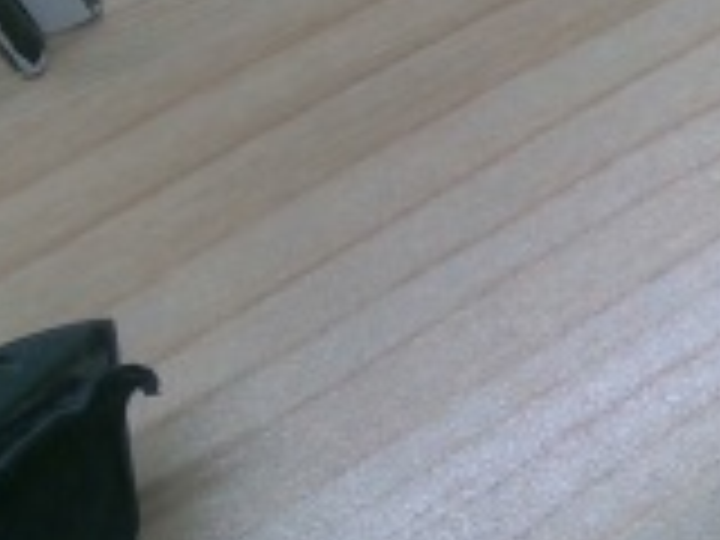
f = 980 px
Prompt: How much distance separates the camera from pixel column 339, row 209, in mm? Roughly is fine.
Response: 120

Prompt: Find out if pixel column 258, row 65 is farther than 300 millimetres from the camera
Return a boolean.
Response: False

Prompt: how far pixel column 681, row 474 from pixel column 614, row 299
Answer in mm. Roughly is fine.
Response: 22

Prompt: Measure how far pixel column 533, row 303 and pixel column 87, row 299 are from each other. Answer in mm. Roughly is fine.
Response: 51

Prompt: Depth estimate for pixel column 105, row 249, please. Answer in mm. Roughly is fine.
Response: 119

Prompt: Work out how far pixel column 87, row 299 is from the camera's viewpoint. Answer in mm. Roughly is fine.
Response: 116

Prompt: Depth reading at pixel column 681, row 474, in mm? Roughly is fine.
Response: 100

